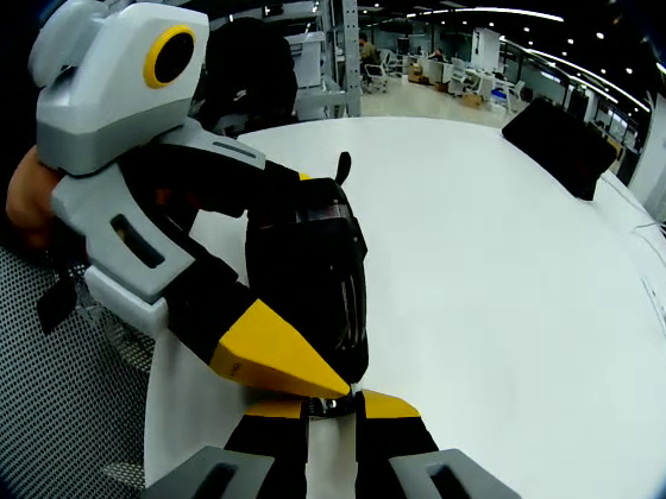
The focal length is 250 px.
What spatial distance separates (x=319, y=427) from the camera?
10.8cm

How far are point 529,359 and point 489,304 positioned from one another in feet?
0.168

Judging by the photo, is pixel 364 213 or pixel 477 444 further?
pixel 364 213

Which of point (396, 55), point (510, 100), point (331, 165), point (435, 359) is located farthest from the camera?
point (396, 55)

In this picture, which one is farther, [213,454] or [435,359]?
[435,359]

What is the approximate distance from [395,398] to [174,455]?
0.439 ft

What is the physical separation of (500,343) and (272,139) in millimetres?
388

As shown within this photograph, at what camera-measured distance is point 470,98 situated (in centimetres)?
267.0

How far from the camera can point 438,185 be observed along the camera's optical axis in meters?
0.252

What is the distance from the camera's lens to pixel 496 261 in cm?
17.7

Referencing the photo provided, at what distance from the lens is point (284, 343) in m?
0.075

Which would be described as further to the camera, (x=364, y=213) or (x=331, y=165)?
(x=331, y=165)

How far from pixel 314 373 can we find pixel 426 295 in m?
0.109

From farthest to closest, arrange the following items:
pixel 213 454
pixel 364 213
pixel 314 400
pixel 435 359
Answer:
pixel 364 213 > pixel 435 359 > pixel 314 400 > pixel 213 454

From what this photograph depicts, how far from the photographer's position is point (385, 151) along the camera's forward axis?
1.024 feet

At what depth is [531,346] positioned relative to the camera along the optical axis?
0.125 meters

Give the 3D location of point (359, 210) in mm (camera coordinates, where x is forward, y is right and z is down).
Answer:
(223, 24, -35)

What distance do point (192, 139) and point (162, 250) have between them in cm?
9.2

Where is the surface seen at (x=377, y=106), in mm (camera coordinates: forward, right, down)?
(2432, 485, -1589)

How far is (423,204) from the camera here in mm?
228

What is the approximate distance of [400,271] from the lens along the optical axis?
175 mm

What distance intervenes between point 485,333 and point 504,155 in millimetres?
351

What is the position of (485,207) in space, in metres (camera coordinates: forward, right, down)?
(0.228, 0.160, -0.047)
